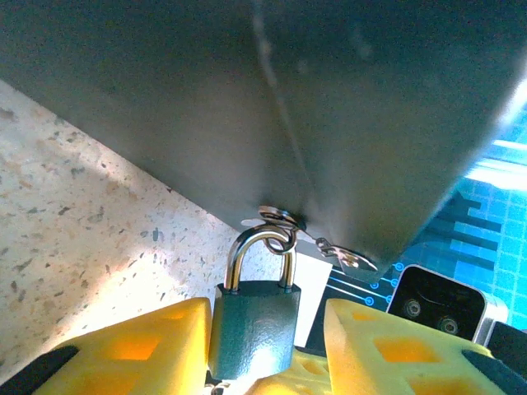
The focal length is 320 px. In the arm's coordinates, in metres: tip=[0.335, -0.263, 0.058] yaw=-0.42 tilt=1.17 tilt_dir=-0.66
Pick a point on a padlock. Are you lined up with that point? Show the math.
Padlock: at (256, 330)
Spot straight below the gripper: (267, 314)
Error right in the picture ≈ -0.009 m
Error up in the picture ≈ 0.005 m, ignoring height (the point only appears below the landing spot because of the viewpoint)
Picture right, in the arm's axes = (cos(yaw), sin(yaw)) = (cos(-0.42), sin(-0.42)) = (0.913, -0.408)
Picture up, in the arm's axes = (-sin(yaw), cos(yaw)) = (0.408, 0.913)
Move = error right * picture right + error up * picture up = -0.009 * (0.913, -0.408) + 0.005 * (0.408, 0.913) = (-0.006, 0.008) m
Goal = tip + move = (0.335, -0.263) + (-0.006, 0.008) = (0.329, -0.255) m
Length of the move = sqrt((-0.006)^2 + 0.008^2) = 0.010 m
Lined up (within 0.02 m)? 0.010 < 0.02, so yes
